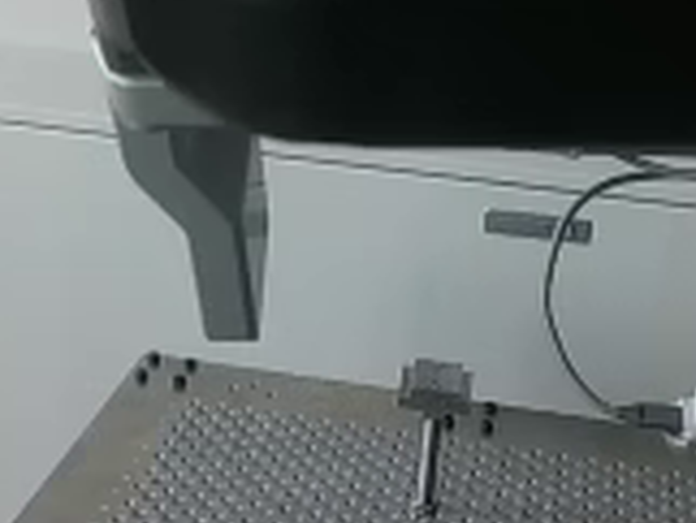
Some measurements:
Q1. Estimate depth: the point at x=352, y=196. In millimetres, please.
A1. 1459 mm

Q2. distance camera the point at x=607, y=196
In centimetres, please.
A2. 140.3 cm

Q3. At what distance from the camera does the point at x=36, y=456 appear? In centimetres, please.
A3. 170.0 cm

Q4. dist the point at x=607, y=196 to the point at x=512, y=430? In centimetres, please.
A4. 48.3 cm

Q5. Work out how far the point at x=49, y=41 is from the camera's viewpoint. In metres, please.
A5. 1.693 m

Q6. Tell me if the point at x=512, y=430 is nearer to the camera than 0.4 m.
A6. no

